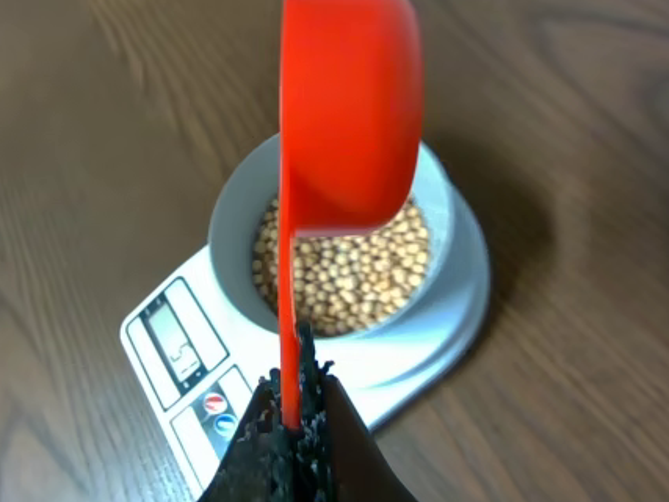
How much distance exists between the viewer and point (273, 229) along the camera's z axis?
0.283m

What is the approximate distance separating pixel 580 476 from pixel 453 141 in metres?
0.200

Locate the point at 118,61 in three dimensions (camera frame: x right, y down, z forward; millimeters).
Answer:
(-206, -180, 461)

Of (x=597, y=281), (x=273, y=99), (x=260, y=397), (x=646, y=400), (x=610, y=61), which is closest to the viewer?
(x=260, y=397)

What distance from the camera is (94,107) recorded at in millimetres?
445

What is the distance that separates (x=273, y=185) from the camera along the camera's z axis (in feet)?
0.935

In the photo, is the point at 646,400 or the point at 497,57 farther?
the point at 497,57

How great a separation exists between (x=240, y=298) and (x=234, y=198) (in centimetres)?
5.6

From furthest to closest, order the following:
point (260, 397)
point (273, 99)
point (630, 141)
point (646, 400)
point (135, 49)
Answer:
point (135, 49)
point (273, 99)
point (630, 141)
point (646, 400)
point (260, 397)

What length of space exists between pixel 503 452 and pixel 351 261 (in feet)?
0.399

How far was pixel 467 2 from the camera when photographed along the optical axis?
37.9 cm

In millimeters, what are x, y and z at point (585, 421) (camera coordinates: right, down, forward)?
(121, 83, 261)

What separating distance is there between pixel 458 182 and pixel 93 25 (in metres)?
0.411

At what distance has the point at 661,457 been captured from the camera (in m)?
0.249

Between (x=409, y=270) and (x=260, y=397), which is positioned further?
(x=409, y=270)

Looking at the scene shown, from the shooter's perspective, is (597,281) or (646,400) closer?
(646,400)

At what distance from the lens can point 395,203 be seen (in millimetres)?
111

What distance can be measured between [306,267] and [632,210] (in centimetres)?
18.2

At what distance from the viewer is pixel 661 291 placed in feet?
0.901

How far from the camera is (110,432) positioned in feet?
1.054

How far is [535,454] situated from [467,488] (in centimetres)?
3.7

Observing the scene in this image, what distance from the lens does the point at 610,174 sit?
30.4 centimetres

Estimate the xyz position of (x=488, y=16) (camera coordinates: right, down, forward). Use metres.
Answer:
(0.108, -0.167, 0.369)
